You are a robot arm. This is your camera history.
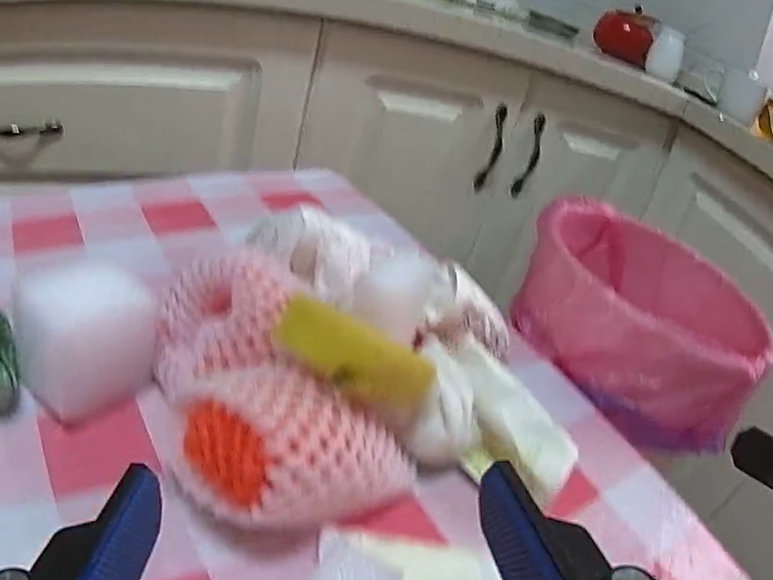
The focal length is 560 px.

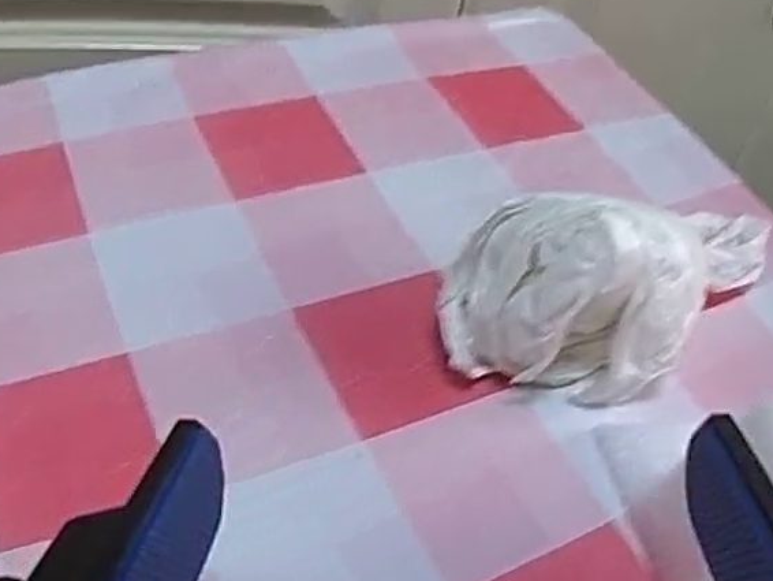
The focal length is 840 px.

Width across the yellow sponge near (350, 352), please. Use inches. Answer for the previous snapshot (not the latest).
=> Roughly 1.1 inches
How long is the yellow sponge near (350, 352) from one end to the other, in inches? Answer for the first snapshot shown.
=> Roughly 3.0 inches
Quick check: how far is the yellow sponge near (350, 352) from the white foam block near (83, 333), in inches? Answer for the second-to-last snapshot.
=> Roughly 4.9 inches
